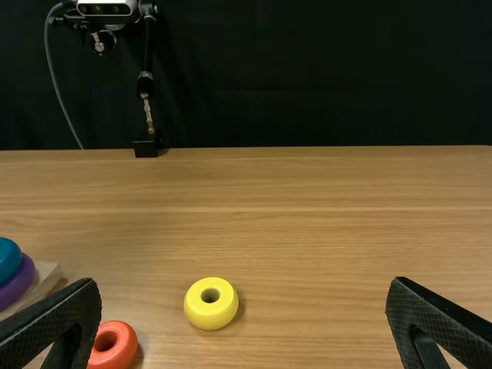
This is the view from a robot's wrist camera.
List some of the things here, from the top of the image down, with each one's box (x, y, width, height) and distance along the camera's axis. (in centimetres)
- purple ring: [0, 253, 35, 58]; 26.2 cm
- wooden base: [0, 261, 62, 60]; 29.6 cm
- yellow ring: [184, 277, 55, 53]; 25.9 cm
- red ring: [87, 321, 51, 48]; 22.7 cm

